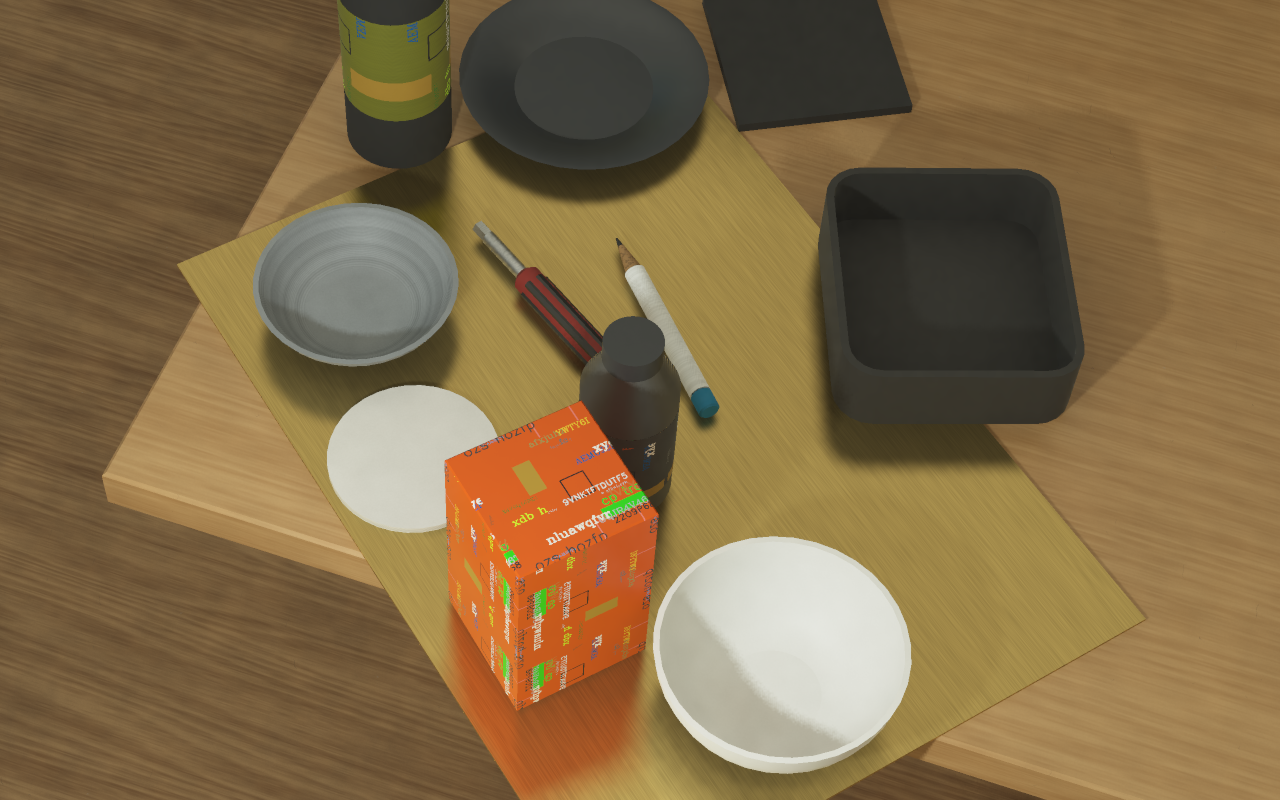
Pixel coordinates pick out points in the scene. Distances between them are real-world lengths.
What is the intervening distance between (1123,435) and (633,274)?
27.7 centimetres

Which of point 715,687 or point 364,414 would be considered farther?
point 364,414

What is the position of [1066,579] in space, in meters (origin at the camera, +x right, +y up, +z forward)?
(0.217, -0.091, 1.227)

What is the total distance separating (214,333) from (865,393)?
34.9 centimetres

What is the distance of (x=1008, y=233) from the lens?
4.441 feet

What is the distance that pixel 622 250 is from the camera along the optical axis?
1.327 m

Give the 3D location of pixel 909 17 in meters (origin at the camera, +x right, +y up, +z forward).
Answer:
(0.163, 0.231, 1.454)

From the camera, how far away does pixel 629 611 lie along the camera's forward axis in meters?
1.150

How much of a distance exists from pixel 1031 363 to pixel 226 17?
118.8cm

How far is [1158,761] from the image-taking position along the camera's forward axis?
1171 mm

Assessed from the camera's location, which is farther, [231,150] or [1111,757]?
[231,150]

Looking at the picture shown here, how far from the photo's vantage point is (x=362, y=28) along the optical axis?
1.277m

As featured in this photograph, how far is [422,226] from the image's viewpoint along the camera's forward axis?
4.281 ft

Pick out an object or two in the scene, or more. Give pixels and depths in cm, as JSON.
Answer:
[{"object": "box", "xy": [549, 553], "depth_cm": 107.4}, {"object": "tray", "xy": [948, 296], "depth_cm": 132.5}]

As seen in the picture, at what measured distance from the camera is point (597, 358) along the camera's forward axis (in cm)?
117.4

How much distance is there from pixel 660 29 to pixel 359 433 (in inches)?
12.93

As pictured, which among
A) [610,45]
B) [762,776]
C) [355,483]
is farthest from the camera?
[610,45]

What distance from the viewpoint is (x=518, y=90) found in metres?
1.397
